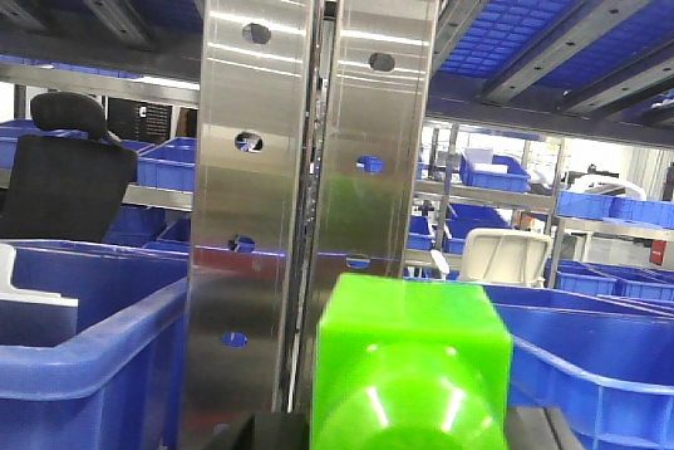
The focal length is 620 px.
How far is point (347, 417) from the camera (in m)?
0.084
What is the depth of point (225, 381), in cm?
30.6
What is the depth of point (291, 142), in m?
0.285
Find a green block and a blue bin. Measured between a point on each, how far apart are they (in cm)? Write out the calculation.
Green block: pixel (409, 414), depth ≈ 8.1 cm
Blue bin: pixel (653, 414), depth ≈ 29.7 cm
Offset in the image plane ≈ 13.3 cm
Depth offset = 29.7 - 8.1 = 21.6 cm
Distance = sqrt(offset in the image plane^2 + depth offset^2) = sqrt(13.3^2 + 21.6^2) = 25.4 cm
